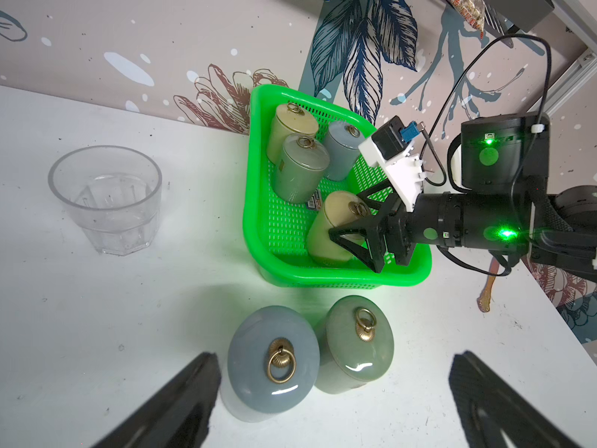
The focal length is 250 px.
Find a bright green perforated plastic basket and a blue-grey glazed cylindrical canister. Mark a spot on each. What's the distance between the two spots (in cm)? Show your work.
Bright green perforated plastic basket: at (277, 221), depth ≈ 40.7 cm
Blue-grey glazed cylindrical canister: at (270, 372), depth ≈ 19.7 cm
Difference in the image plane ≈ 11.7 cm
Depth difference = 40.7 - 19.7 = 21.0 cm
Total distance = √(difference in the image plane² + depth difference²) = √(11.7² + 21.0²) = 24.0 cm
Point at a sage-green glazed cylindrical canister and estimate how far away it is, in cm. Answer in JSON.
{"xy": [354, 333], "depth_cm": 24.9}
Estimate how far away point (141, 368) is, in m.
0.239
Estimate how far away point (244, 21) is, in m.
0.414
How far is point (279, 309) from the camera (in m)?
0.238
